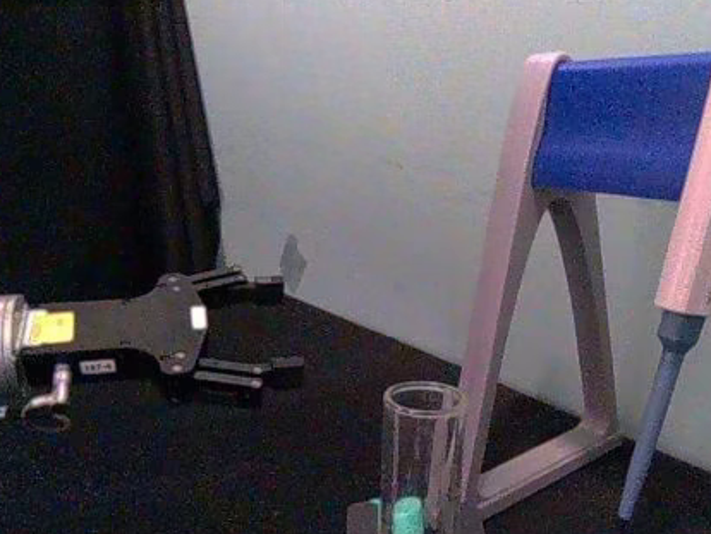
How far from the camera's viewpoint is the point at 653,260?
457 millimetres

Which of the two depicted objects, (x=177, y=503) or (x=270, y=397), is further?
(x=270, y=397)

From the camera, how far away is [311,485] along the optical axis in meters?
0.455

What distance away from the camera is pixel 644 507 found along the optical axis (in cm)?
40.7

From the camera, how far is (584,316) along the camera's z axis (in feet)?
1.459

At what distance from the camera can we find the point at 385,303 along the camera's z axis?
0.734m

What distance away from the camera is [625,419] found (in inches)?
19.35

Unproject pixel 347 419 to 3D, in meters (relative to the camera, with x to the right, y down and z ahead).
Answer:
(-0.006, 0.125, 0.546)

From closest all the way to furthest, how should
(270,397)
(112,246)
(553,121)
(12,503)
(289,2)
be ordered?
(553,121) < (12,503) < (270,397) < (289,2) < (112,246)

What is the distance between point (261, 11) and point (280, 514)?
0.606 m

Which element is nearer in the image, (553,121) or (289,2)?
(553,121)

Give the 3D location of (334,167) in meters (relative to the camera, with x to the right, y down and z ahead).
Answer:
(-0.023, -0.110, 0.763)

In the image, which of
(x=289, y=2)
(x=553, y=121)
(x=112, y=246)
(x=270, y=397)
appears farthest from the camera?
(x=112, y=246)

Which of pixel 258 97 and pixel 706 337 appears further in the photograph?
pixel 258 97

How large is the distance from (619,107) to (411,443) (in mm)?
263

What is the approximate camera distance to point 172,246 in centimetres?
100.1

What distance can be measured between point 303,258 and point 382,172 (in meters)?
0.206

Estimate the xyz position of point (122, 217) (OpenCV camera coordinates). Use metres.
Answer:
(-0.337, -0.071, 1.001)

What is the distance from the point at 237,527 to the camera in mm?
412

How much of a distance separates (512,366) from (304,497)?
233mm

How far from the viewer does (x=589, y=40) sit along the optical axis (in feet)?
1.546

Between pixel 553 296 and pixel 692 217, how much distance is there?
27.7 cm

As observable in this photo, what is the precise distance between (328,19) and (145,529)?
0.526 metres
